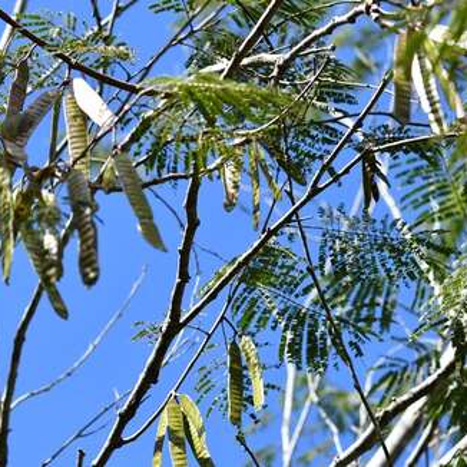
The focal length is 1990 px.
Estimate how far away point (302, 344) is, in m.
2.947
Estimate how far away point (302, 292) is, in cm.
298.1
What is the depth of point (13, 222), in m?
2.023
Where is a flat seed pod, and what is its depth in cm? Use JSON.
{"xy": [5, 214], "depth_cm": 202.5}
